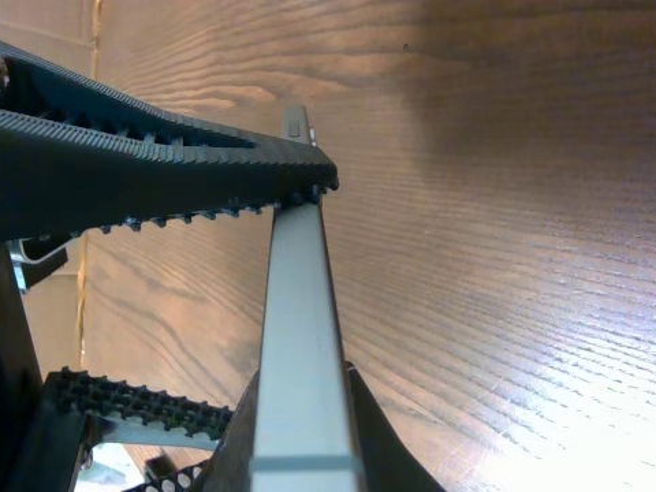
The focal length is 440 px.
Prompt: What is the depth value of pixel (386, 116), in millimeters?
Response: Approx. 260mm

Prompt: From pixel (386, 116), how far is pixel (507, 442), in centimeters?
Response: Approx. 17.9cm

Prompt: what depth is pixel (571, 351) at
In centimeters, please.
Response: Approx. 19.1cm

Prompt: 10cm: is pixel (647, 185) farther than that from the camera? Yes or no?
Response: Yes

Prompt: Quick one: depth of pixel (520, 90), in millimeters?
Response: Approx. 205mm

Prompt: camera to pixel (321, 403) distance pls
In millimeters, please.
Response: Approx. 64mm

